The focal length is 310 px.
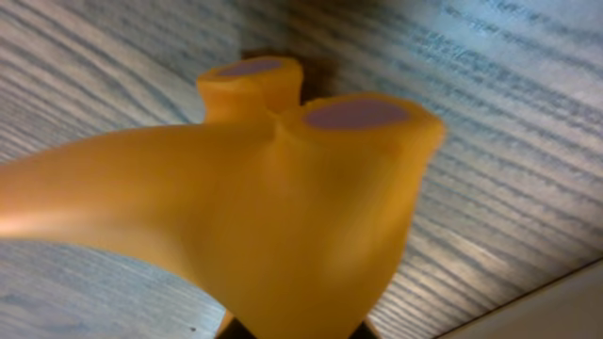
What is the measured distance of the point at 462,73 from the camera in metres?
0.085

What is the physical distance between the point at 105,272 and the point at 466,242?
0.530 feet

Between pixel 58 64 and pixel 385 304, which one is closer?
pixel 58 64

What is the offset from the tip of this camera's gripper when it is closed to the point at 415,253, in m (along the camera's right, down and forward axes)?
(0.045, -0.001, 0.024)

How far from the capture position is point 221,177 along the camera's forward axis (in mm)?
63

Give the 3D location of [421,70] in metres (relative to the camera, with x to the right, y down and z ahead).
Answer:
(0.034, -0.028, 0.086)

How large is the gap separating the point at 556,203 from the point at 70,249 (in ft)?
0.651

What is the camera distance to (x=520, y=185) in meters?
0.100

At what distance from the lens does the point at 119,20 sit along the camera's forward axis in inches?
3.44

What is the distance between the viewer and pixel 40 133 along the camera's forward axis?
109 millimetres

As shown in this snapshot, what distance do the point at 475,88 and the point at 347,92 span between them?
0.119 ft

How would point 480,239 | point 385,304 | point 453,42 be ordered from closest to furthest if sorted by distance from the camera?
point 453,42 < point 480,239 < point 385,304

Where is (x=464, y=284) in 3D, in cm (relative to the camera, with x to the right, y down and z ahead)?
(6.6, 4.7, 12.5)

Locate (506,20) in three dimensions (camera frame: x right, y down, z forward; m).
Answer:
(0.052, -0.039, 0.078)

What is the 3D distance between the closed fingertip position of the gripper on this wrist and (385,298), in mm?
58

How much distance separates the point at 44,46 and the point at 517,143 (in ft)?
0.488

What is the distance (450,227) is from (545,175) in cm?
3.4

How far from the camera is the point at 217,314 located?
0.152m

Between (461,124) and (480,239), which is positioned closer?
(461,124)

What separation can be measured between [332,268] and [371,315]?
3.77 inches

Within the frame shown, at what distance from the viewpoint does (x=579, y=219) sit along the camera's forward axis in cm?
10.4

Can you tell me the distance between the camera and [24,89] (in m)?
0.101

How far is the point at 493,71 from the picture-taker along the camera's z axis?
84mm

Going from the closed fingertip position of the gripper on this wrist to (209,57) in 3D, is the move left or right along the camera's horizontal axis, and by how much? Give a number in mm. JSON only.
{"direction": "left", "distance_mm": 27}

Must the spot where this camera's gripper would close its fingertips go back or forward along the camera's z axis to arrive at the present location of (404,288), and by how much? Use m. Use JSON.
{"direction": "forward", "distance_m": 0.034}

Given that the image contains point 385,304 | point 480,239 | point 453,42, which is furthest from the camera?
point 385,304
